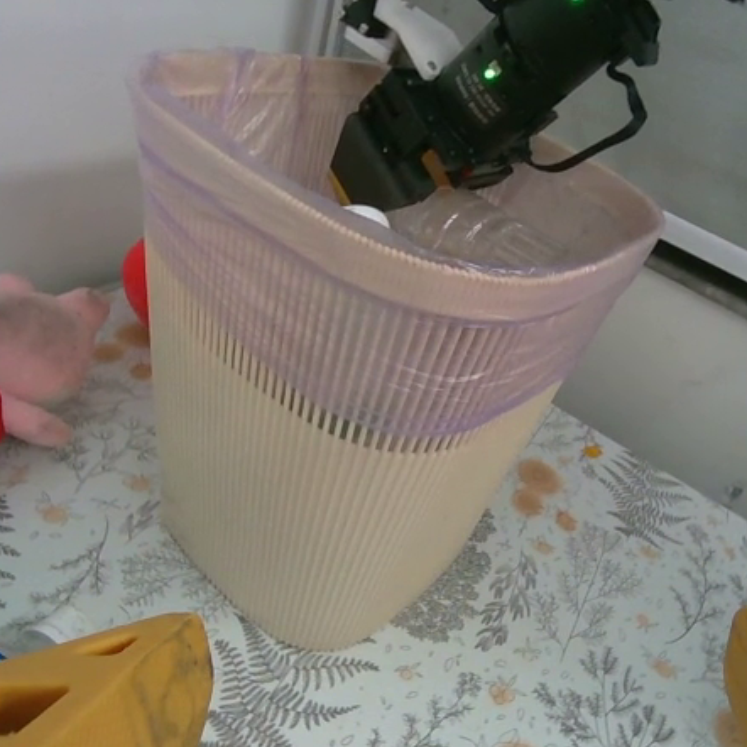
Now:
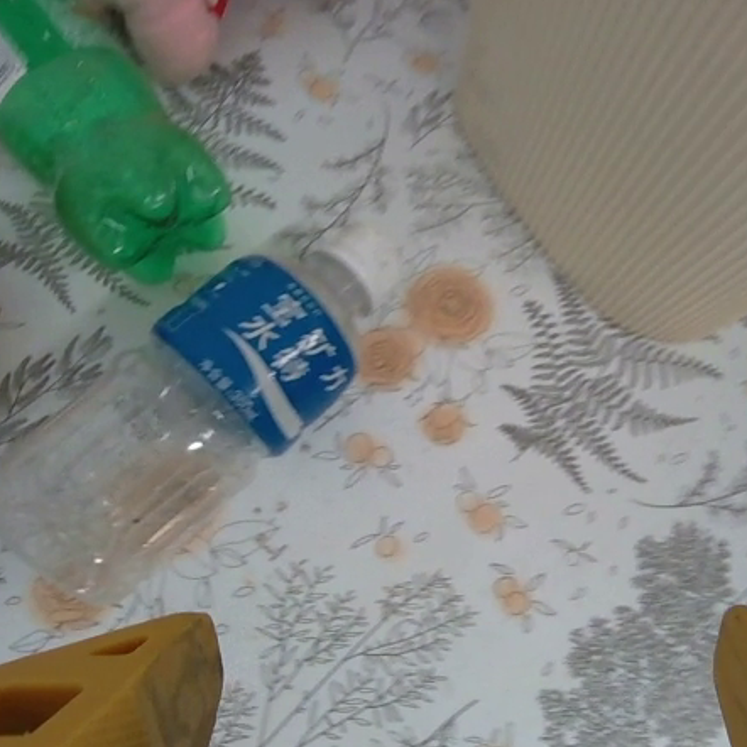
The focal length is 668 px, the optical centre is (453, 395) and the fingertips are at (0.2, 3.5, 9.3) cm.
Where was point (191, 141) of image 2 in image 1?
out of view
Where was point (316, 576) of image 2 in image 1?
out of view
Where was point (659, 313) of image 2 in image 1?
[323, 629]
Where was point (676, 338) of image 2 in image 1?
[339, 646]
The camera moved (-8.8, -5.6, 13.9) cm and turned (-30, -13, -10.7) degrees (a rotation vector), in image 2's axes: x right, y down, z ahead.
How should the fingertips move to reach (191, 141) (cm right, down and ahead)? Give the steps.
Same point in image 1: out of view, so can't triangulate
Depth ≈ 25.3 cm
Right of the camera = (x − centre x) × depth / focal length = (191 − 453) × 25.3 / 668 = -9.9 cm
Down from the camera = (y − centre y) × depth / focal length = (141 − 395) × 25.3 / 668 = -9.6 cm
From the fingertips = (right, down, depth) − fingertips = (-9.9, -9.6, 25.3) − (0.2, 3.5, 9.3) = (-10.1, -13.1, 16.0) cm
Between the fingers? no
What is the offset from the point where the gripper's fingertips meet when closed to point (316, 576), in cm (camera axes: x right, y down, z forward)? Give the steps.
Same point in image 1: out of view, so can't triangulate
Depth ≈ 26.1 cm
Right of the camera = (x − centre x) × depth / focal length = (316 − 453) × 26.1 / 668 = -5.4 cm
Down from the camera = (y − centre y) × depth / focal length = (576 − 395) × 26.1 / 668 = 7.1 cm
From the fingertips = (right, down, depth) − fingertips = (-5.4, 7.1, 26.1) − (0.2, 3.5, 9.3) = (-5.6, 3.6, 16.8) cm
Between the fingers? no
